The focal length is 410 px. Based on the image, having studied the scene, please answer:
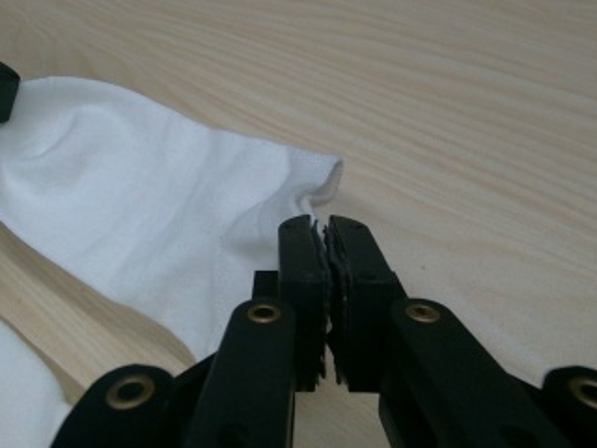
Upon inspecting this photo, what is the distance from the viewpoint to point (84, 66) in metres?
0.246

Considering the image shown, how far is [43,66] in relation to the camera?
0.249 metres

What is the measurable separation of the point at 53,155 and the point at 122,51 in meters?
0.107

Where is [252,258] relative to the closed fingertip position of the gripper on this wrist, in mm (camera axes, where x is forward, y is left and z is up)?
(28, 21, -6)

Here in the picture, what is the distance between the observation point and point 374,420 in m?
0.140

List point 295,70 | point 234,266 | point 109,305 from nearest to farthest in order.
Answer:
point 234,266
point 109,305
point 295,70

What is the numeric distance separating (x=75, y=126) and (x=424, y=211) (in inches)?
6.33

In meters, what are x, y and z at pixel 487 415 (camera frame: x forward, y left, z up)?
(0.049, -0.023, -0.023)

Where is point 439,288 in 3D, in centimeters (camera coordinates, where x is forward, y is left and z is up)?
(16.1, -5.5, -2.5)

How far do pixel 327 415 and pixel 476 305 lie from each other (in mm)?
70

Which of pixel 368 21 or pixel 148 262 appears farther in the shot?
pixel 368 21

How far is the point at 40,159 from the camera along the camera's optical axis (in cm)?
17.7

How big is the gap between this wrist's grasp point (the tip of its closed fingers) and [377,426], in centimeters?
7.2

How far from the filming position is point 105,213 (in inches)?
6.77

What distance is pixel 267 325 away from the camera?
0.223 feet

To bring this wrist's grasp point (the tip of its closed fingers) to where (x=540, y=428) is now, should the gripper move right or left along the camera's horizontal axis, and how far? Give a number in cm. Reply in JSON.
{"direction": "right", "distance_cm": 2.3}

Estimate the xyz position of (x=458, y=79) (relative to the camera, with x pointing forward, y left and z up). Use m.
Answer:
(0.216, -0.084, 0.076)

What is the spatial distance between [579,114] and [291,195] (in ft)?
0.506

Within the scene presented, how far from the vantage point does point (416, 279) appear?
0.537ft

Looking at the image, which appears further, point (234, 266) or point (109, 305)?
point (109, 305)

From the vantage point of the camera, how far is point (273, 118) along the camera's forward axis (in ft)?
0.695

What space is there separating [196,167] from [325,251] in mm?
98

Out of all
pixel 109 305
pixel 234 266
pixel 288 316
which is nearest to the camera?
pixel 288 316

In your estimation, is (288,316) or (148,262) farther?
(148,262)

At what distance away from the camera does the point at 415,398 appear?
60mm

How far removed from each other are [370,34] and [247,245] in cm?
16.4

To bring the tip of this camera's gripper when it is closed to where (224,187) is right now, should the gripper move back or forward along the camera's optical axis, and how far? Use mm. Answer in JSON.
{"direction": "forward", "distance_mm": 54}
